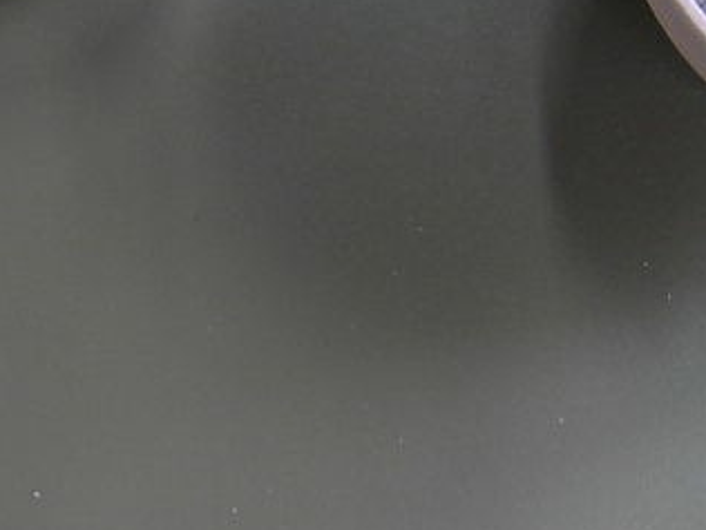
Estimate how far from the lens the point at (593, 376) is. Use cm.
32.4 centimetres.
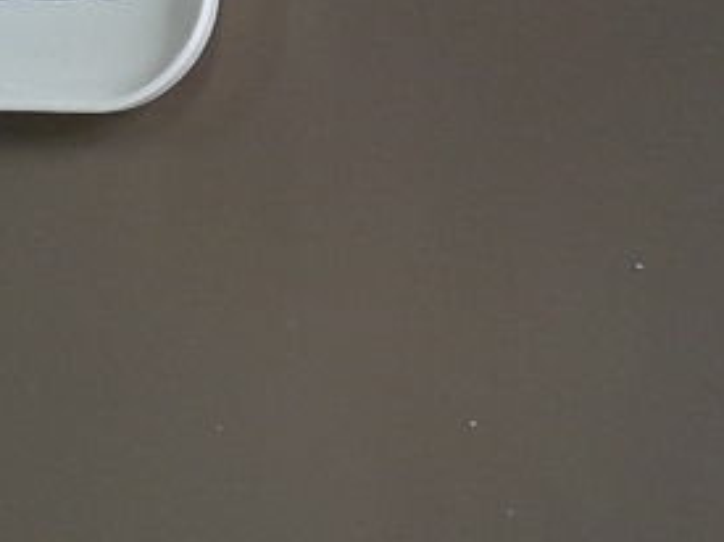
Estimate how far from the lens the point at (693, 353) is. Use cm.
30.2 centimetres.
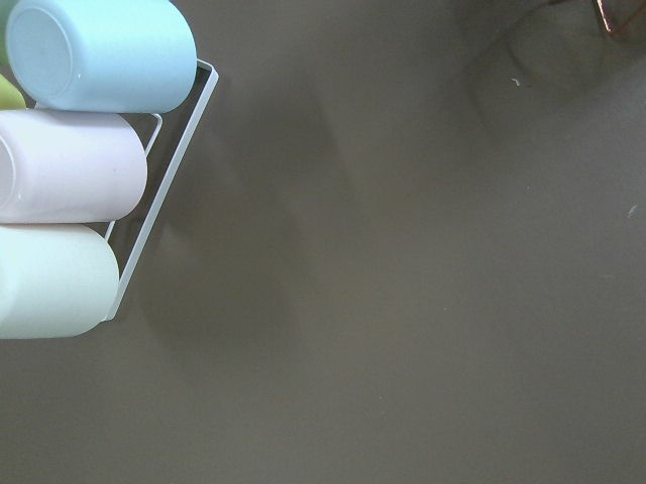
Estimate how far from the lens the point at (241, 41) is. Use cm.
39.8 centimetres.
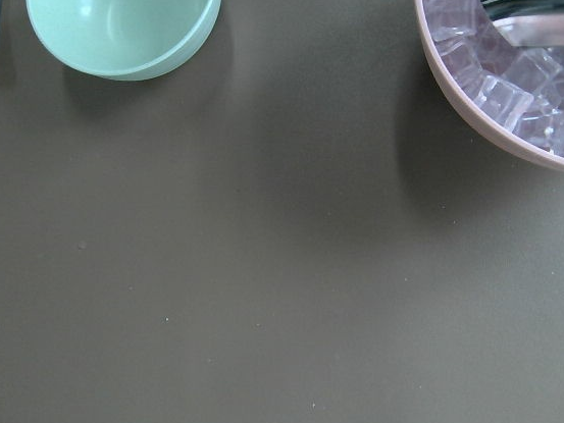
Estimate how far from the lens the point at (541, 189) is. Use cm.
30.3 centimetres.
